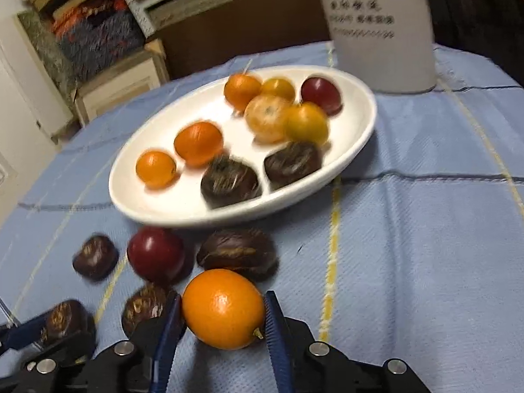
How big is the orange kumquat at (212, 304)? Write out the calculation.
Real span ≈ 3.9 cm
Endpoints: (183, 291), (261, 327)
Span in the image = √((261 - 183)² + (327 - 291)²) = 86 px
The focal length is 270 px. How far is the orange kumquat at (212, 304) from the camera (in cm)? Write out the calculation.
Distance = focal length × real span / span in the image = 270 × 3.9 / 86 = 12.2 cm
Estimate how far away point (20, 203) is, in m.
0.46
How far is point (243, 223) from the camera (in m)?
0.19
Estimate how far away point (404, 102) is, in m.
0.21
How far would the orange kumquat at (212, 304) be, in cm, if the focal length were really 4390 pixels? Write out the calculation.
Distance = focal length × real span / span in the image = 4390 × 3.9 / 86 = 199.1 cm
